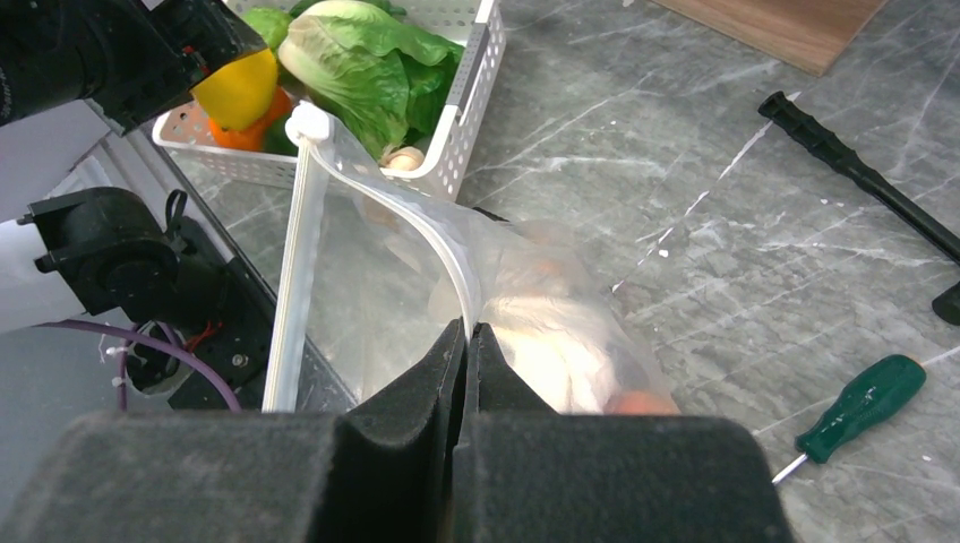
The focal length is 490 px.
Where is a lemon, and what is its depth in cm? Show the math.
Pixel: (234, 93)
Opposite edges: (208, 115), (276, 67)
Apparent size = sqrt((276 - 208)^2 + (115 - 67)^2) = 83 px
True size: about 7.3 cm
Depth = focal length * true size / apparent size = 490 * 7.3 / 83 = 43.1 cm
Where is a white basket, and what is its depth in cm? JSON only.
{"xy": [181, 121], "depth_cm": 46.4}
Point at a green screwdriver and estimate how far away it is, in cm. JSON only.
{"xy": [881, 389], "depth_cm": 29.7}
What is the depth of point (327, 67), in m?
0.425
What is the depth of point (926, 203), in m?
0.344
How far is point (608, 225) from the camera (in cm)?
39.8
